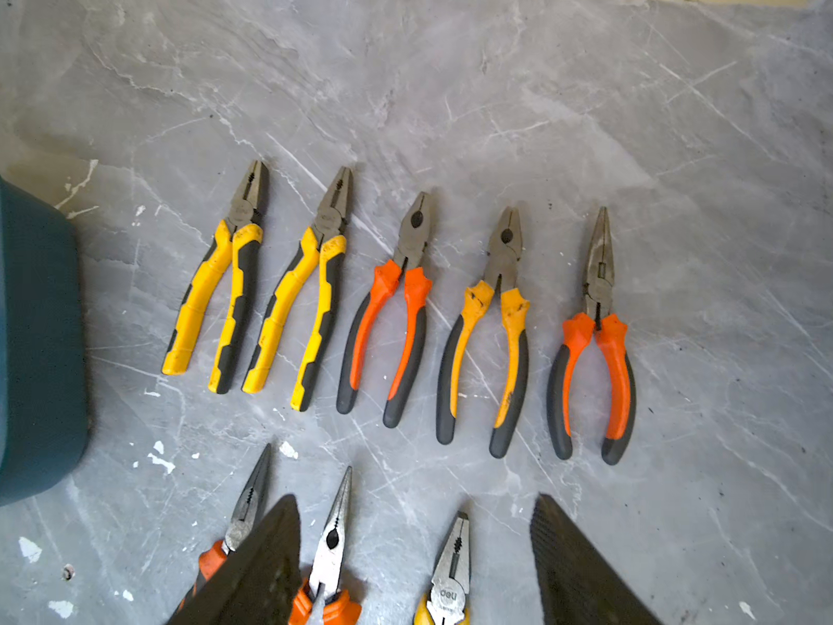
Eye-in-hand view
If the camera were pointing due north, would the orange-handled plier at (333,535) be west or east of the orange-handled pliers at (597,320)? west
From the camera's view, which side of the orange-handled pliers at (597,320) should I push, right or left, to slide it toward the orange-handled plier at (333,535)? right
